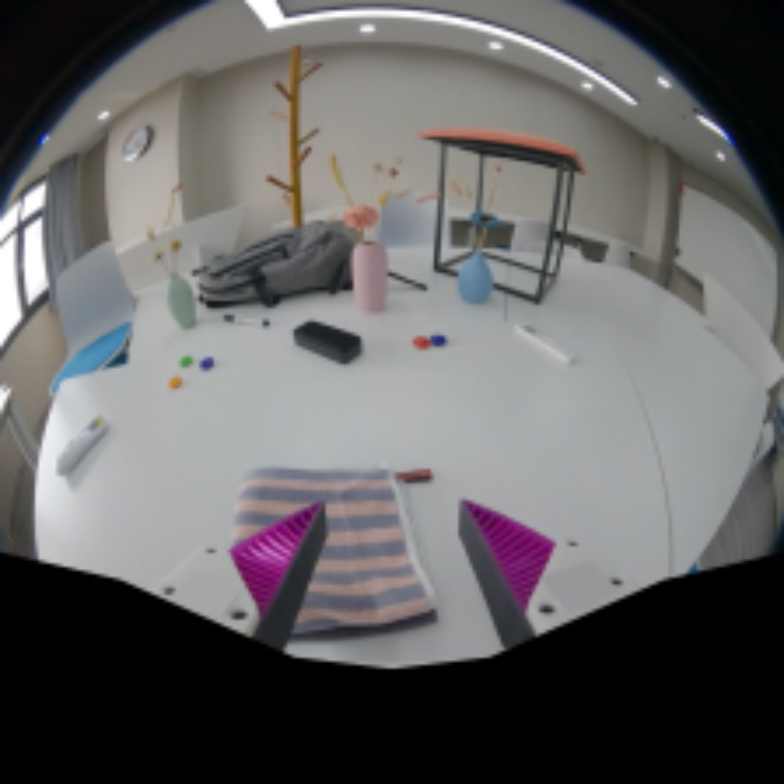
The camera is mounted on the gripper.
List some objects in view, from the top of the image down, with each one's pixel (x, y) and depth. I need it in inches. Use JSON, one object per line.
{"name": "blue and white chair", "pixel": [407, 222], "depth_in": 58.4}
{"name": "blue and white chair", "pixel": [530, 236], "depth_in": 80.3}
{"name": "gray backpack", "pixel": [309, 257], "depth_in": 27.2}
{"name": "pink vase", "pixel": [369, 260], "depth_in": 23.3}
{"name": "blue vase", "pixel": [474, 278], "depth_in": 26.8}
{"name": "green vase", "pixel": [180, 295], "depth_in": 22.9}
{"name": "striped cloth", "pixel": [365, 575], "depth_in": 9.4}

